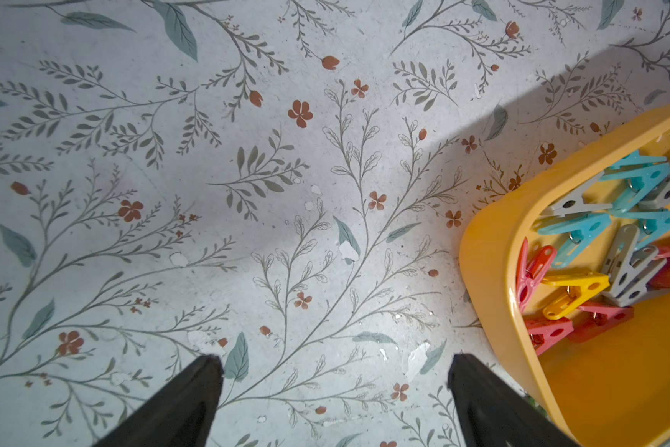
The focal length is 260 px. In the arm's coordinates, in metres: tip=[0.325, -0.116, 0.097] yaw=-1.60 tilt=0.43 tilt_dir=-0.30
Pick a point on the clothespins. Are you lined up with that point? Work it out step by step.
Clothespins: at (625, 244)
Going straight down, the gripper lands at: (331, 289)
Offset right in the image ≈ 0.225 m
Offset up in the image ≈ 0.029 m
Image right, in the arm's axes = (cos(yaw), sin(yaw)) = (cos(-1.60), sin(-1.60)) = (-0.029, -1.000)
Image up, in the arm's axes = (-sin(yaw), cos(yaw)) = (1.000, -0.029)
Move = offset right × image right + offset up × image up = 0.225 × (-0.029, -1.000) + 0.029 × (1.000, -0.029) = (0.022, -0.226) m
New position = tip + move = (0.325, -0.116) + (0.022, -0.226) = (0.347, -0.342) m
Distance to move = √(0.022² + (-0.226)²) = 0.227 m
Lined up (within 0.02 m)? 0.227 ≥ 0.02, so no
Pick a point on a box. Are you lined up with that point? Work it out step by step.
Box: at (493, 250)
Going straight down, the gripper lands at: (331, 289)
Offset right in the image ≈ 0.090 m
Offset up in the image ≈ 0.033 m
Image right, in the arm's axes = (cos(yaw), sin(yaw)) = (cos(-1.60), sin(-1.60)) = (-0.029, -1.000)
Image up, in the arm's axes = (-sin(yaw), cos(yaw)) = (1.000, -0.029)
Move = offset right × image right + offset up × image up = 0.090 × (-0.029, -1.000) + 0.033 × (1.000, -0.029) = (0.030, -0.091) m
New position = tip + move = (0.325, -0.116) + (0.030, -0.091) = (0.355, -0.207) m
Distance to move = √(0.030² + (-0.091)²) = 0.096 m
Lined up (within 0.02 m)? 0.096 ≥ 0.02, so no
